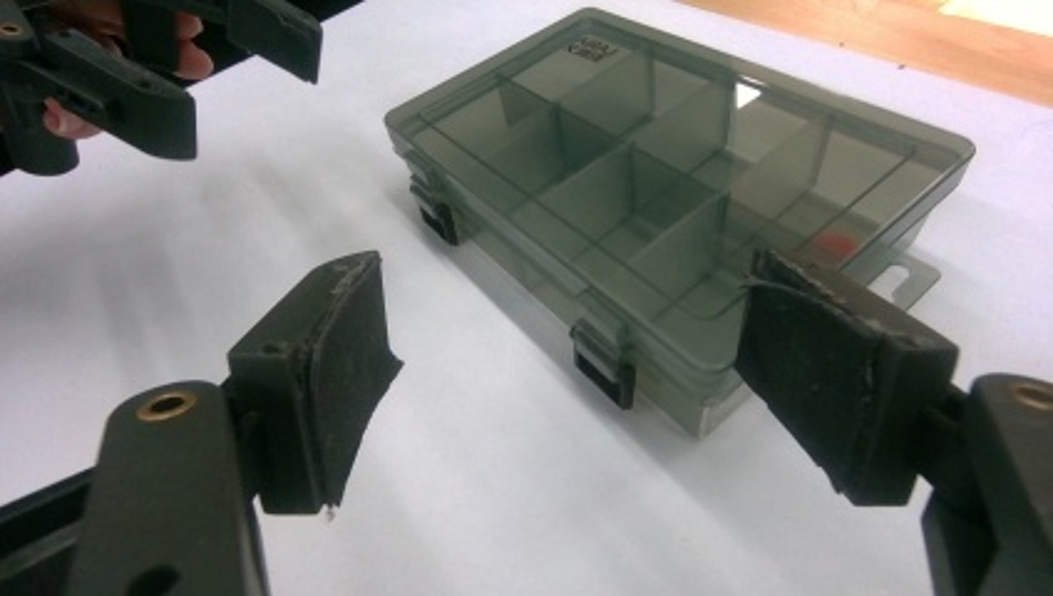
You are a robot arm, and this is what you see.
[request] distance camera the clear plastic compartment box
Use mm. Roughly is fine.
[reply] 234
